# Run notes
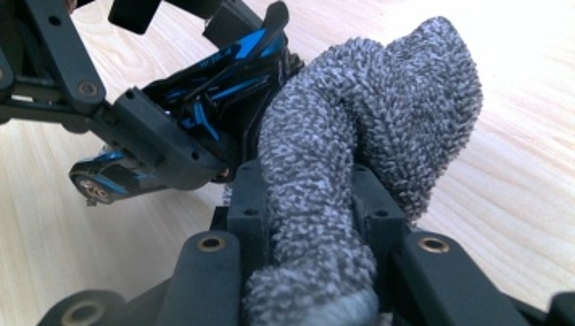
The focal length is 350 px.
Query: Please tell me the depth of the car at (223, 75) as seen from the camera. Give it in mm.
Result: 124mm, roughly.
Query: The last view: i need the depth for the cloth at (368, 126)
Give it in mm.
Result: About 92mm from the camera.
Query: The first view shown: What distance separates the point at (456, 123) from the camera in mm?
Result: 99mm, roughly.
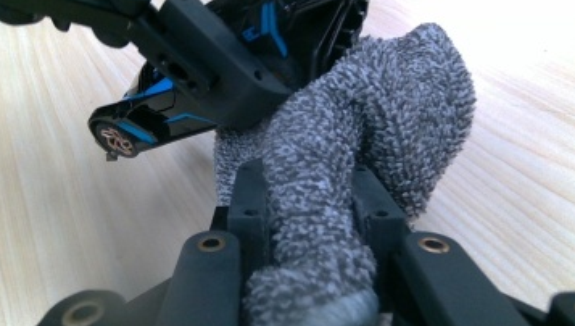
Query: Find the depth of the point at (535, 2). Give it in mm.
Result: 281mm from the camera.
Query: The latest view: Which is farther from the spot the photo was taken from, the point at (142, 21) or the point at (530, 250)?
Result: The farther one is the point at (530, 250).
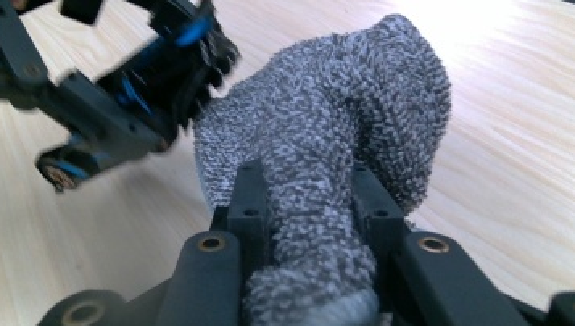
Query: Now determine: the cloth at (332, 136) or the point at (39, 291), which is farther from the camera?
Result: The point at (39, 291), it's more distant.
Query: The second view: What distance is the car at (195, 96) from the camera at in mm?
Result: 97mm.
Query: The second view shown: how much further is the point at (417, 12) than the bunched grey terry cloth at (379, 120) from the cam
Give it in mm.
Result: Approximately 201mm.
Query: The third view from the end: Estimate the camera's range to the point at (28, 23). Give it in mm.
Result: Around 101mm.
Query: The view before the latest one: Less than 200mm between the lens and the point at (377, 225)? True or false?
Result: True
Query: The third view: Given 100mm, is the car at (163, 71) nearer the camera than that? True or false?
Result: False
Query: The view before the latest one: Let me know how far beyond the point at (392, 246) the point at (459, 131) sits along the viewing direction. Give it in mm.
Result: The point at (459, 131) sits 29mm further back.
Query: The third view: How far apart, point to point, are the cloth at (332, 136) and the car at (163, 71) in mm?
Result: Somewhere around 109mm.
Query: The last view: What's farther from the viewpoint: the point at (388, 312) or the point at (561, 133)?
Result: The point at (561, 133) is deeper.
